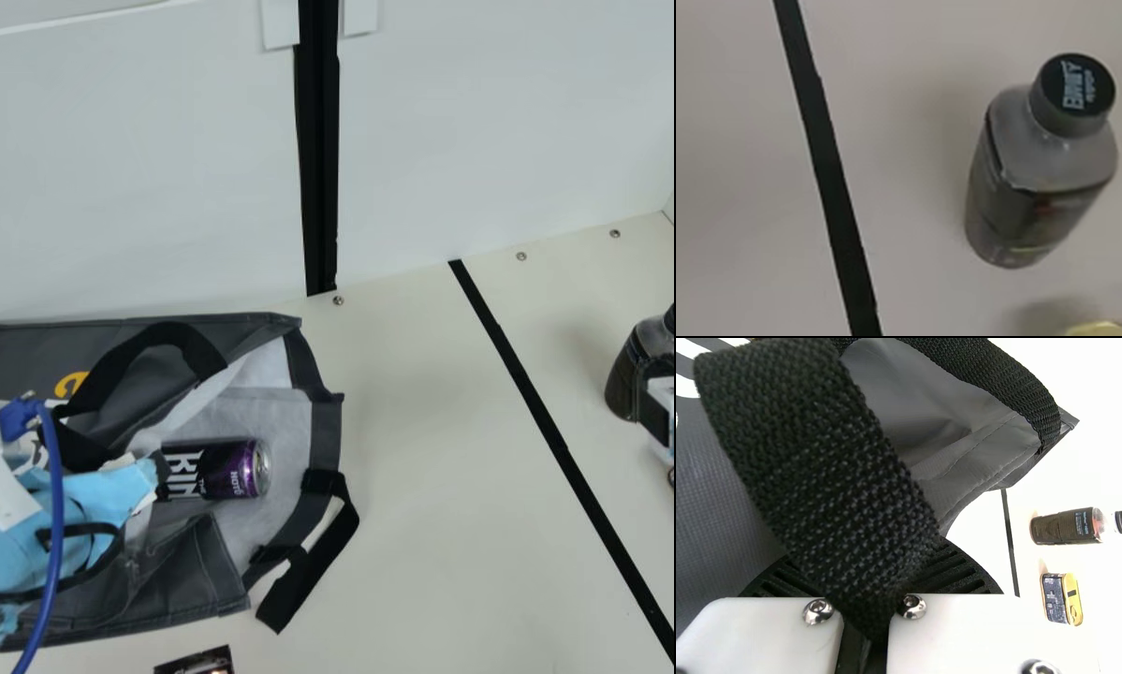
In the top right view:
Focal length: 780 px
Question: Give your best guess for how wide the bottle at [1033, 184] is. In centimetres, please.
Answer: 7.3 cm

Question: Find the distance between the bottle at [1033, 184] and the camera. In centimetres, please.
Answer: 40.1 cm

